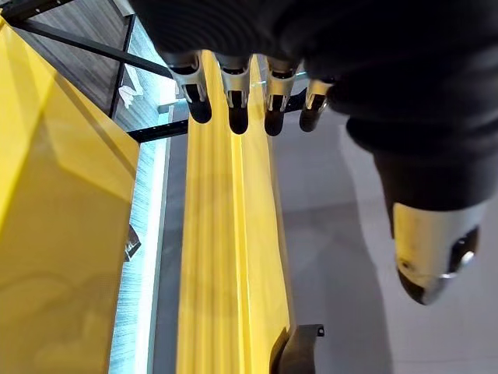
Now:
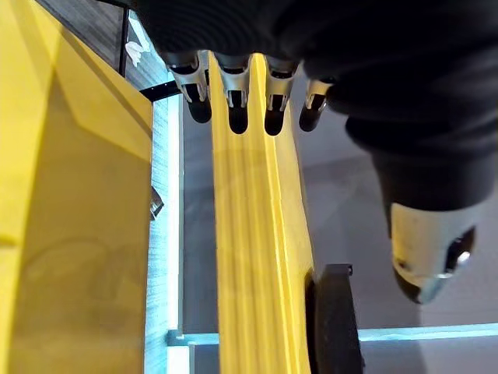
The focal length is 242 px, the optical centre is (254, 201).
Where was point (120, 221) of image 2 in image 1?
[91, 265]
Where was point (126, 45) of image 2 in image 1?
[119, 89]
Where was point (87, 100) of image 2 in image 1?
[72, 142]
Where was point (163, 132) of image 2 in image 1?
[148, 169]
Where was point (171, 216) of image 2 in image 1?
[148, 257]
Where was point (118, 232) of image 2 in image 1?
[86, 277]
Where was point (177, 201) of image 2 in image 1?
[156, 241]
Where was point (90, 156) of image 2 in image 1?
[67, 196]
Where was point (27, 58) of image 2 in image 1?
[16, 102]
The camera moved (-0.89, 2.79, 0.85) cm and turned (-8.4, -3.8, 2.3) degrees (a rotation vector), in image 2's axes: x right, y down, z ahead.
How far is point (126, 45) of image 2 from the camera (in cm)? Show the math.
Same point in image 1: (119, 89)
Lens distortion: small
Corrected for the turn = (119, 89) rotated by (8.4, 3.8, -2.3) degrees = (124, 53)
Disparity in y = 53 − 45 = 8 px, too small to triangulate
Depth by eye ≈ 103.0 cm
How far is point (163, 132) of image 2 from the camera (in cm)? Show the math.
Same point in image 1: (148, 169)
Lens distortion: small
Corrected for the turn = (148, 169) rotated by (8.4, 3.8, -2.3) degrees = (162, 137)
Disparity in y = 137 − 132 = 5 px, too small to triangulate
Depth by eye ≈ 110.6 cm
